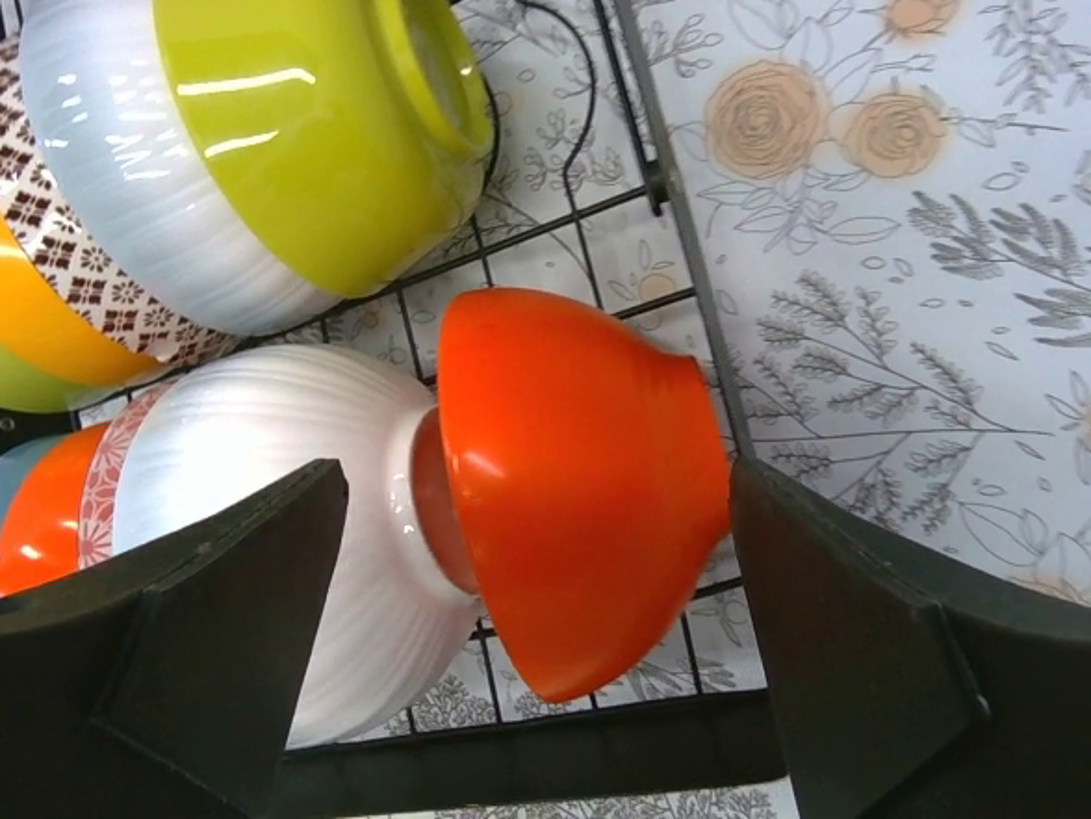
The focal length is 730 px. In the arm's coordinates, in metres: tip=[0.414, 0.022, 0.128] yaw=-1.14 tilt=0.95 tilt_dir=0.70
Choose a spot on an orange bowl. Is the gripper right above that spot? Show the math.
Orange bowl: at (581, 429)
Spot straight below the gripper: (536, 475)
Gap right in the picture: about 0.008 m
Gap up in the picture: about 0.010 m
Picture right, in the arm's axes = (cos(yaw), sin(yaw)) = (cos(-1.14), sin(-1.14)) = (0.418, -0.909)
Picture up, in the arm's axes = (-sin(yaw), cos(yaw)) = (0.909, 0.418)
Move = gap right * picture right + gap up * picture up = 0.008 * (0.418, -0.909) + 0.010 * (0.909, 0.418) = (0.012, -0.003) m
Goal = tip + move = (0.414, 0.022) + (0.012, -0.003) = (0.426, 0.019) m
Distance to move = sqrt(0.012^2 + (-0.003)^2) = 0.012 m
Lined up (within 0.02 m)? 0.012 < 0.02, so yes
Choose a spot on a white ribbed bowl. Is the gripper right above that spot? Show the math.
White ribbed bowl: at (123, 158)
Spot straight below the gripper: (536, 475)
Gap right in the picture: about -0.106 m
Gap up in the picture: about 0.075 m
Picture right, in the arm's axes = (cos(yaw), sin(yaw)) = (cos(-1.14), sin(-1.14)) = (0.418, -0.909)
Picture up, in the arm's axes = (-sin(yaw), cos(yaw)) = (0.909, 0.418)
Move = gap right * picture right + gap up * picture up = -0.106 * (0.418, -0.909) + 0.075 * (0.909, 0.418) = (0.024, 0.128) m
Goal = tip + move = (0.414, 0.022) + (0.024, 0.128) = (0.438, 0.150) m
Distance to move = sqrt(0.024^2 + 0.128^2) = 0.130 m
Lined up (within 0.02 m)? 0.130 >= 0.02, so no
